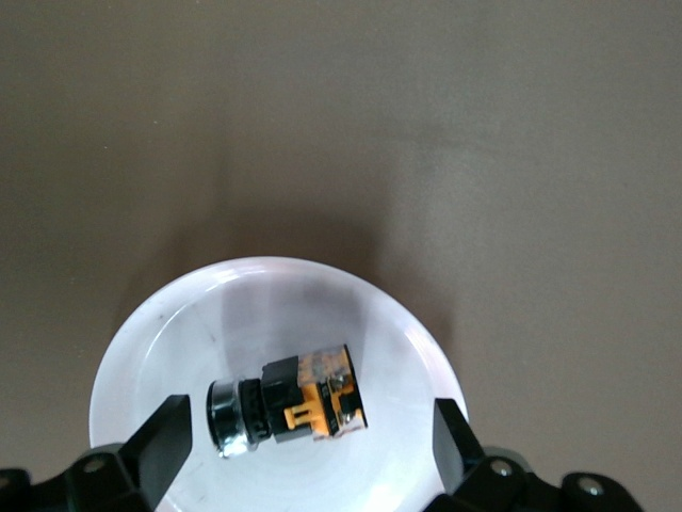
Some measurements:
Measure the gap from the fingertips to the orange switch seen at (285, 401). About 0.6 in.
